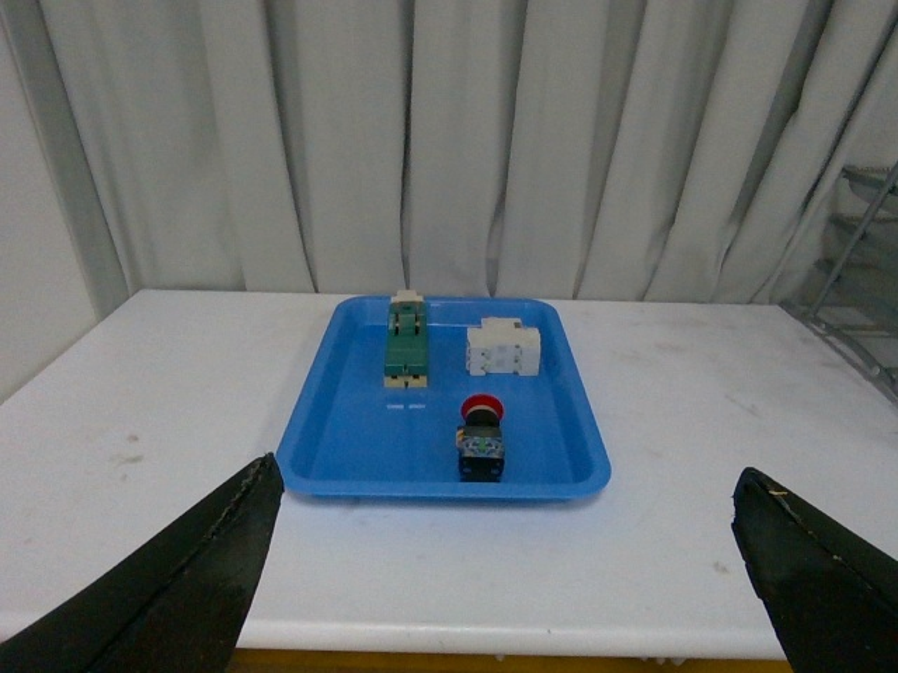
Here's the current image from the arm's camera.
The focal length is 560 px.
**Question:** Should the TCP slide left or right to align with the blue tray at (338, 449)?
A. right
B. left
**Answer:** B.

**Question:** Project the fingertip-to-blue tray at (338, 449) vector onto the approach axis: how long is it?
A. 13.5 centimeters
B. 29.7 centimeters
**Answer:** B.

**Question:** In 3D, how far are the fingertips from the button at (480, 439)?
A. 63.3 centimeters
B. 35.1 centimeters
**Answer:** B.

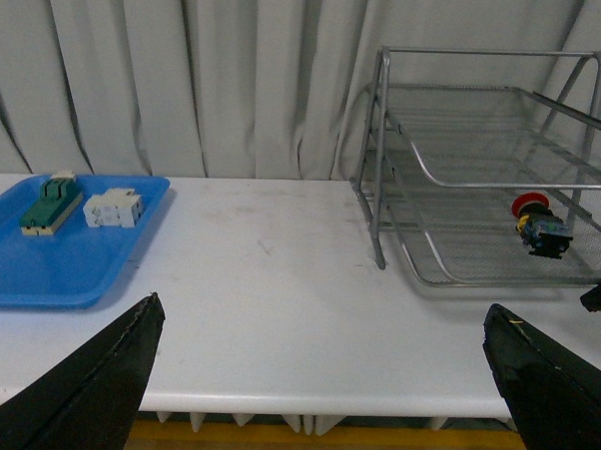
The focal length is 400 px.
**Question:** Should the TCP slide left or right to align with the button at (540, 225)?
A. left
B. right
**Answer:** B.

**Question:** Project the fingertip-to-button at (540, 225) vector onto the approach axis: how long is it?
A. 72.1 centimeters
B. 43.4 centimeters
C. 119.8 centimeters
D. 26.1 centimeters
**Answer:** D.

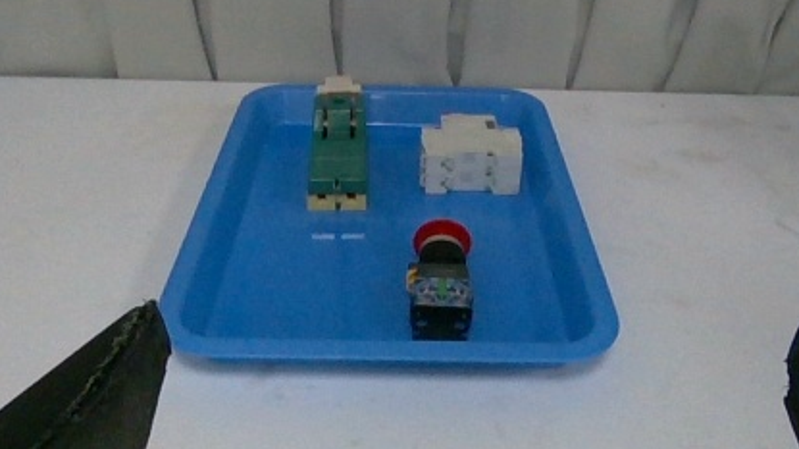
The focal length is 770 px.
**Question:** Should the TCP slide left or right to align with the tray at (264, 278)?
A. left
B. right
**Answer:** A.

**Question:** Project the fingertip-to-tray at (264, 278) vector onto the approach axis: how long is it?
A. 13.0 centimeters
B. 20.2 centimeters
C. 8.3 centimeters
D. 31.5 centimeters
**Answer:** D.

